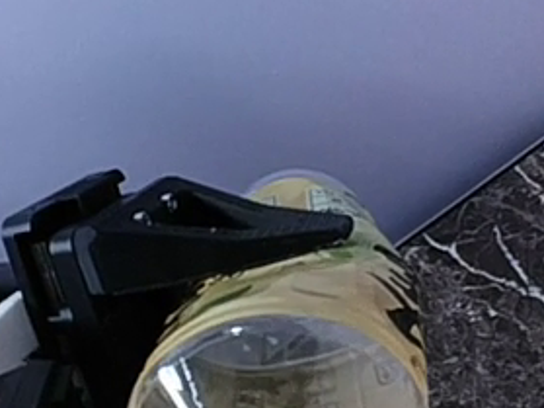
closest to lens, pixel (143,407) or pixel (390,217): Pixel (143,407).
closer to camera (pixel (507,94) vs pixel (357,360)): Pixel (357,360).
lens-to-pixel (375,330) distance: 0.14 meters.
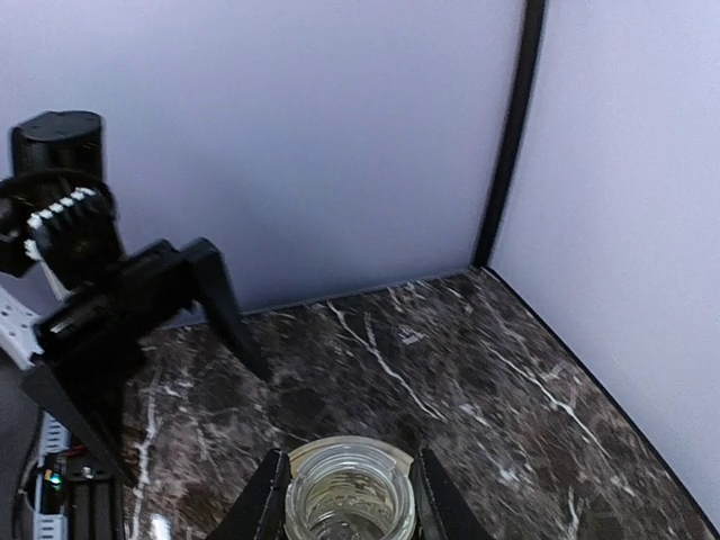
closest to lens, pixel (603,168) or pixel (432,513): Pixel (432,513).
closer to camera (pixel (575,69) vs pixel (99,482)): Pixel (99,482).
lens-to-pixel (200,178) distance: 0.52 meters.
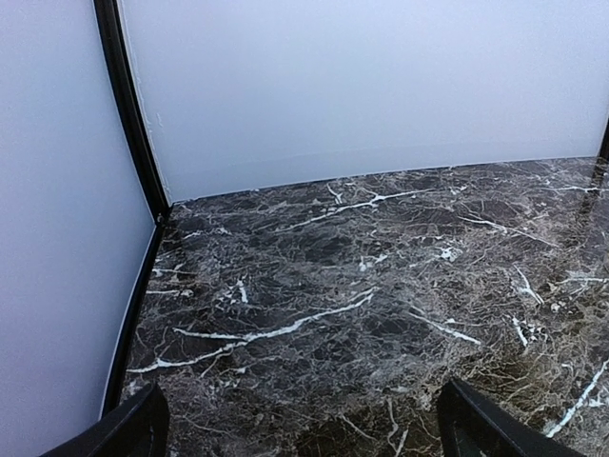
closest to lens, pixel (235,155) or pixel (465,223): Pixel (465,223).
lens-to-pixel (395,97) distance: 0.55 meters.
